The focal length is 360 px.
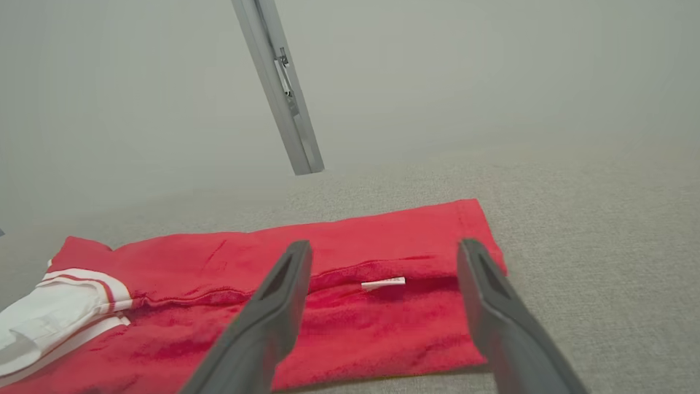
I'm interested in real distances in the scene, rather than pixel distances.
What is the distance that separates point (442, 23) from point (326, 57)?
0.224m

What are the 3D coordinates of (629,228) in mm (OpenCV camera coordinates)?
(204, 22, 243)

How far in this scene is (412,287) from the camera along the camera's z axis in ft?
0.719

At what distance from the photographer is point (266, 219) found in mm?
379

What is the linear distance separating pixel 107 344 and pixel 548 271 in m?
0.297

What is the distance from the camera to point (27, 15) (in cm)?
76.0

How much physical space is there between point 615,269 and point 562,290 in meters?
0.041

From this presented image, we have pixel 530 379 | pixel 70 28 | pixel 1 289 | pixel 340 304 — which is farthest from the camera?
pixel 70 28

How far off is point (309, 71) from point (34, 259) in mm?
524

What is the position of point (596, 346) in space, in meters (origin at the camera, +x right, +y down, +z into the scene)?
(0.130, 0.079, 0.174)

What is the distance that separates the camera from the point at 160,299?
26.9cm

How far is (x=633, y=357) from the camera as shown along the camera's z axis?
0.164 metres

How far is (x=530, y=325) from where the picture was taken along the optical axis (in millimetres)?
70

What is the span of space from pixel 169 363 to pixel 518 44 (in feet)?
2.262

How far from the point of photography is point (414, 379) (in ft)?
0.600

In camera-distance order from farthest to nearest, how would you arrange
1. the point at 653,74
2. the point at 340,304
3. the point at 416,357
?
the point at 653,74 > the point at 340,304 > the point at 416,357

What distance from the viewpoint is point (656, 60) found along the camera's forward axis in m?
0.589

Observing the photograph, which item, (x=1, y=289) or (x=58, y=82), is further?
(x=58, y=82)

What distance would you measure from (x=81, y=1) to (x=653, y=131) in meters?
1.122

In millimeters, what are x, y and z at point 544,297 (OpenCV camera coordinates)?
(119, 62, 208)

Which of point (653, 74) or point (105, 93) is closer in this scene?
point (653, 74)

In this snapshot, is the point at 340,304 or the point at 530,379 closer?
the point at 530,379

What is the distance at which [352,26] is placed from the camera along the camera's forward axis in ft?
2.224
